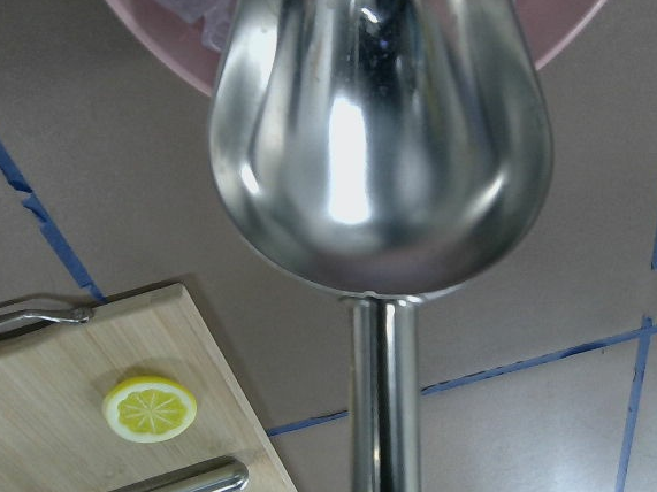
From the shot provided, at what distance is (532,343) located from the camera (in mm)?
443

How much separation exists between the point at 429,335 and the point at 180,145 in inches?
9.42

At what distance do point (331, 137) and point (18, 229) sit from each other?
283 mm

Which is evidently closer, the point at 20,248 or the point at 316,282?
the point at 316,282

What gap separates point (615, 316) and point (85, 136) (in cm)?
41.5

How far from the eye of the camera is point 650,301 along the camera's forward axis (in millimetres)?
433

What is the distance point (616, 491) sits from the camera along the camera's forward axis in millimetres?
616

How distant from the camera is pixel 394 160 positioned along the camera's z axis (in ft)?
0.336

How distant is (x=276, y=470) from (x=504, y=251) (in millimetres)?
418

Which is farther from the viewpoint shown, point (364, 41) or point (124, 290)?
point (124, 290)

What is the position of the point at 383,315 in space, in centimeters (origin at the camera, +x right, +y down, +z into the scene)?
(1.1, 1.4, 10.6)

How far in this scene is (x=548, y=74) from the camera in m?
0.305

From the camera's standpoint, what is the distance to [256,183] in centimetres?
11.0

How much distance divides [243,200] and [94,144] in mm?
217

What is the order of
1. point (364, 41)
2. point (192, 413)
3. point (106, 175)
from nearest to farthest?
point (364, 41) < point (106, 175) < point (192, 413)

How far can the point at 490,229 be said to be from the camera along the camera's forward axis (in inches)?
4.29

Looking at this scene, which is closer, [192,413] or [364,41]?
[364,41]

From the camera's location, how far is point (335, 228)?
10.5 cm

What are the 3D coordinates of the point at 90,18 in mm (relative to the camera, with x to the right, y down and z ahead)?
(-115, -110, 258)

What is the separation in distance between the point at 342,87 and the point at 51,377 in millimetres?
348

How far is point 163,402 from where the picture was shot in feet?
1.233

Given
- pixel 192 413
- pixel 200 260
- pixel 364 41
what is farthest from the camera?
pixel 192 413

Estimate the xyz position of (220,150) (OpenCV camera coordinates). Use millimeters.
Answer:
(-24, -21, 118)
